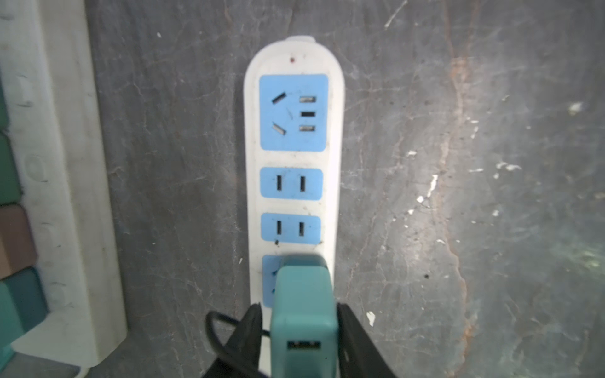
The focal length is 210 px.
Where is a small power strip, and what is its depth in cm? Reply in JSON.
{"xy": [295, 80], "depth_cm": 10.2}
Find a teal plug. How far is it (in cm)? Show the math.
Location: (303, 318)
Edge pixels: (271, 316), (336, 316)
Apparent size = 336 − 271 = 65 px
True size ≈ 2.5 cm
Depth = focal length × true size / apparent size = 210 × 2.5 / 65 = 8.1 cm
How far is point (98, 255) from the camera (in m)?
0.156
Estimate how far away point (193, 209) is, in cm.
15.6
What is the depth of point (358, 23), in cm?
11.8
